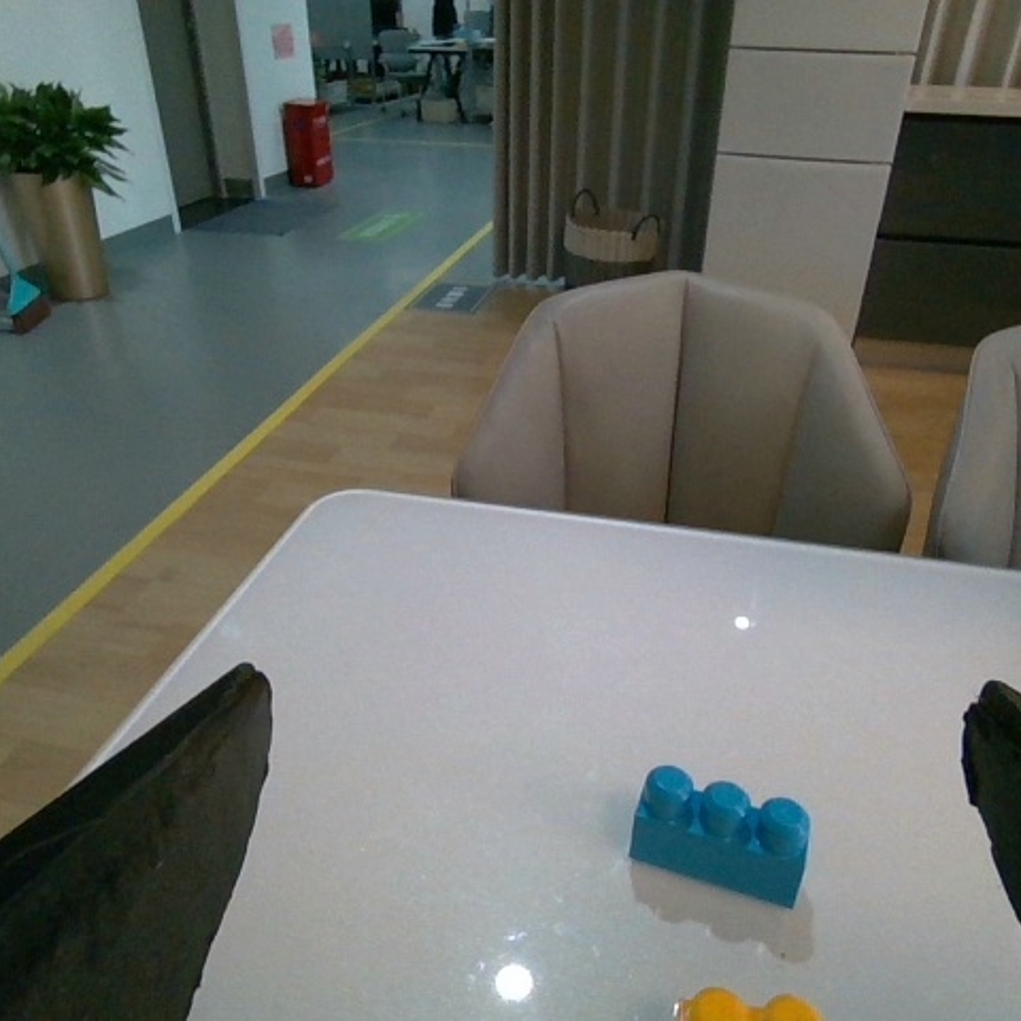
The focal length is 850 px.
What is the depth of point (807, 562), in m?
0.807
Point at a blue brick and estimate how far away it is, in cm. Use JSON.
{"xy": [705, 834], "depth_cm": 45.4}
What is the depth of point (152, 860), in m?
0.075
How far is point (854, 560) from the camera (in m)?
0.810
